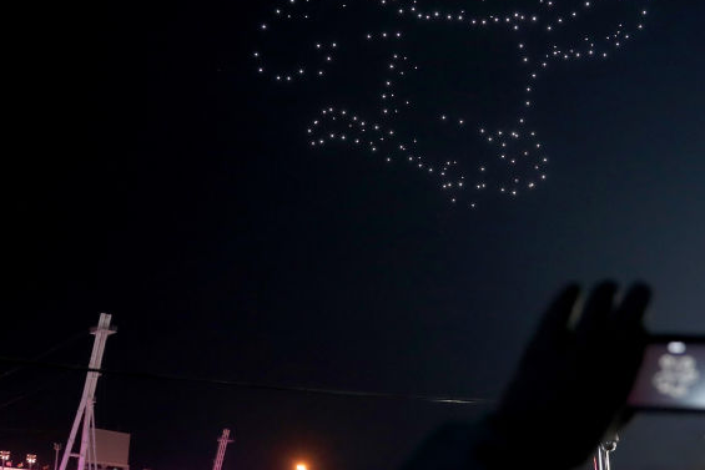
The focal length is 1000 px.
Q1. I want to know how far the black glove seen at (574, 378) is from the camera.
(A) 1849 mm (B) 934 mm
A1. B

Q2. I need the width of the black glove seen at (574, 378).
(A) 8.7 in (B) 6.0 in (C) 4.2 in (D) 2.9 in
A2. C

